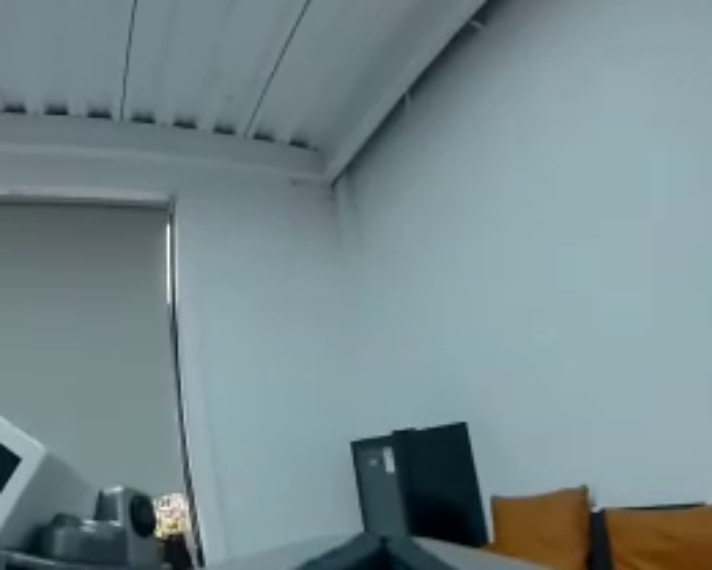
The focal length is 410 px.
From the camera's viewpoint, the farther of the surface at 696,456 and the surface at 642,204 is the surface at 642,204.
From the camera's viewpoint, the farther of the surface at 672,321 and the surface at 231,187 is the surface at 231,187.
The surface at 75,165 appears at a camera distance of 7 ft.
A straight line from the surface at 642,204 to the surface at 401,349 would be 4 ft long.
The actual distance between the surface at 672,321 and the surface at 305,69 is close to 7 ft.
